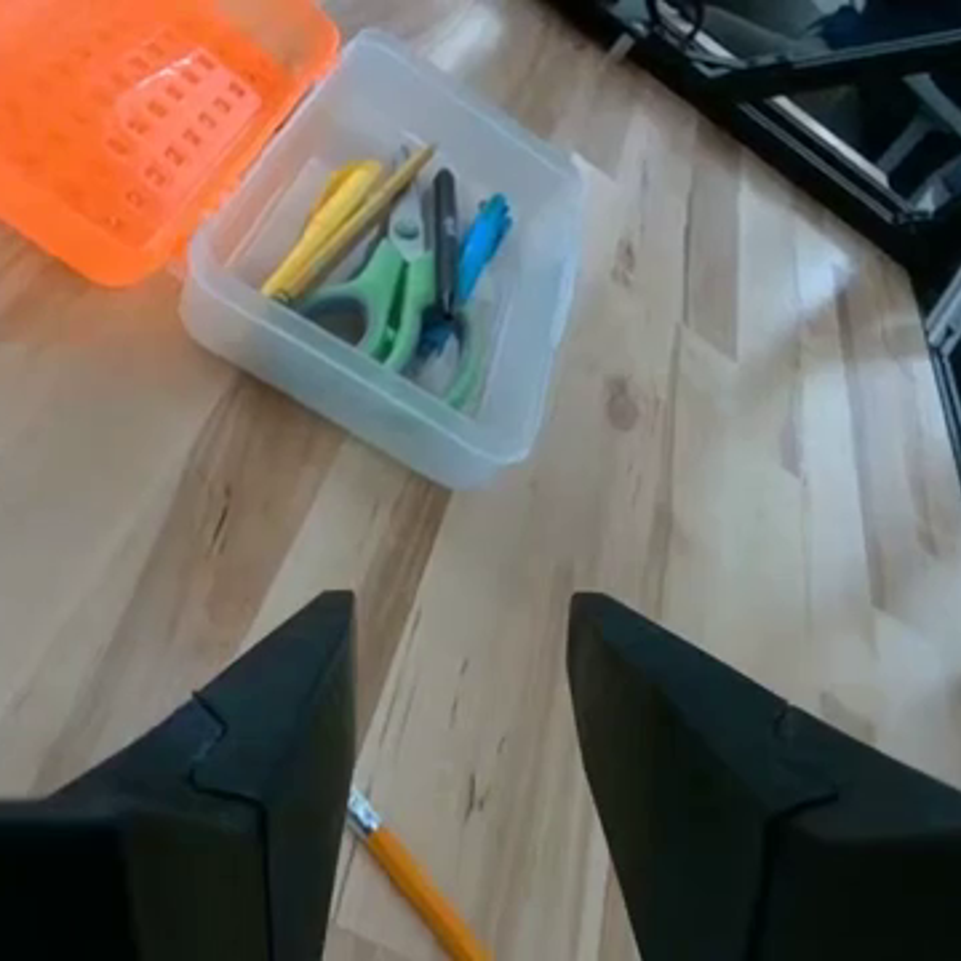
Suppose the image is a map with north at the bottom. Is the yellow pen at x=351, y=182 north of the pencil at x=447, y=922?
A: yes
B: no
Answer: B
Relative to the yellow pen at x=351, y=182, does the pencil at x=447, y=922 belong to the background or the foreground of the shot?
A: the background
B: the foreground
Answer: B
